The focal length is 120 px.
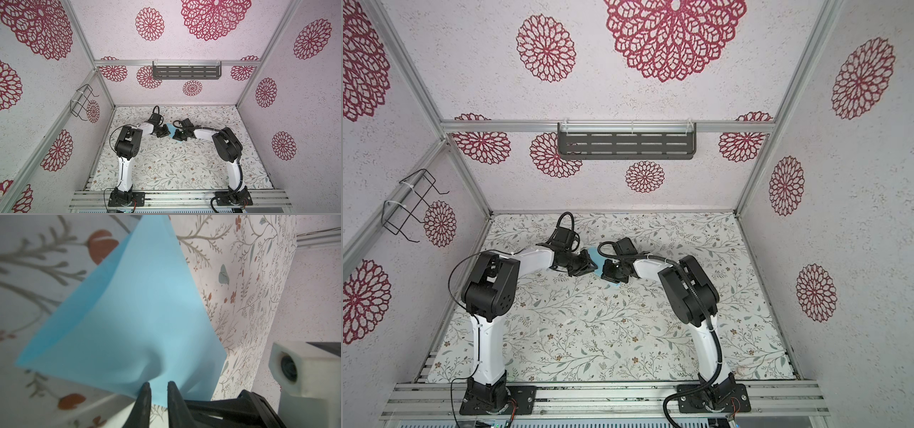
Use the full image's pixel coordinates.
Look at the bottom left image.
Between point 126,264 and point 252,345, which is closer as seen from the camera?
point 126,264

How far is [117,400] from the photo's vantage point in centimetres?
8.2

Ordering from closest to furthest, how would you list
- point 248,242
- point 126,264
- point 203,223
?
point 126,264 < point 203,223 < point 248,242

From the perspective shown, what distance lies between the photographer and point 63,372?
2.25 inches

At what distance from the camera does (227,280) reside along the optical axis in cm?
14.6

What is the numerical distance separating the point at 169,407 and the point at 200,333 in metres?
0.080

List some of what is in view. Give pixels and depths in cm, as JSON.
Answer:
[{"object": "sheet", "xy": [147, 307], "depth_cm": 7.9}]

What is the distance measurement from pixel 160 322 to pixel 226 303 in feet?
0.379

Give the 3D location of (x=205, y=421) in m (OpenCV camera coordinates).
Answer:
(0.041, 0.084, 0.106)

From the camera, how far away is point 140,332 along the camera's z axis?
0.262ft

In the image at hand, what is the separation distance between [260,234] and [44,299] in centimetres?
26.5

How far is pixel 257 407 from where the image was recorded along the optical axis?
0.119 metres

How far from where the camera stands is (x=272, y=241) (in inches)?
9.05

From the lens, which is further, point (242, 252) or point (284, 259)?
point (284, 259)

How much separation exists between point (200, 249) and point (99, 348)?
10.3 cm

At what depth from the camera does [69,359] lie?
0.187 feet

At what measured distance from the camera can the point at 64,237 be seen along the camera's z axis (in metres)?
0.047

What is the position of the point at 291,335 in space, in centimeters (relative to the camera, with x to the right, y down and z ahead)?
(55.2, 5.7, 49.9)
